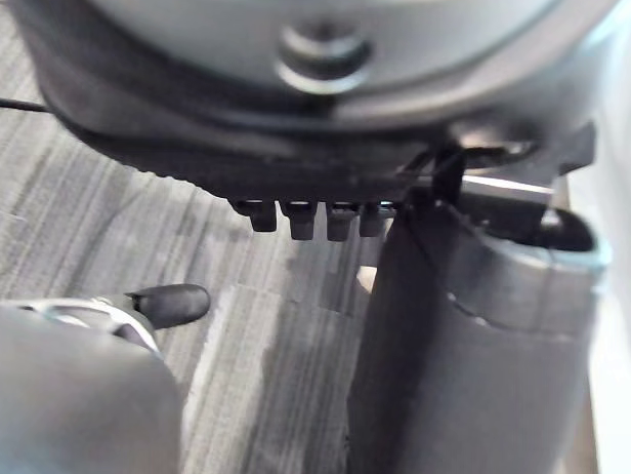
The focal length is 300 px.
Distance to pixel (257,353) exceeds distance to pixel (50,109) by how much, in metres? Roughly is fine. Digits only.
0.52
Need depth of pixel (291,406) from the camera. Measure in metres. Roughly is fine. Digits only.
0.57
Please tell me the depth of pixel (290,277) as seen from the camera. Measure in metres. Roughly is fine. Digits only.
0.63
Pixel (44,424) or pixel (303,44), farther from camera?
pixel (44,424)
